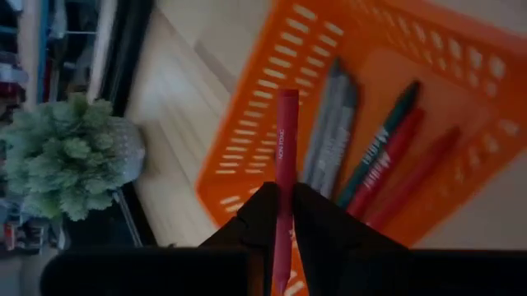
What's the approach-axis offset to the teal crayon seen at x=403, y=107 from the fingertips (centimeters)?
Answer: roughly 4.4 centimeters
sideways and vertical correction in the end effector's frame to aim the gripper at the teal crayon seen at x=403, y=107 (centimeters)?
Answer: 6.3 centimeters to the right, 2.9 centimeters up
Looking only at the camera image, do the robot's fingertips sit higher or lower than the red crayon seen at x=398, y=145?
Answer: lower
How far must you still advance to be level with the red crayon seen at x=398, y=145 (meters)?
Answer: roughly 0.037 meters
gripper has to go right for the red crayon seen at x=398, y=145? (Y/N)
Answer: Y
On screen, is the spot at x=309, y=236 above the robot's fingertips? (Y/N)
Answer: N
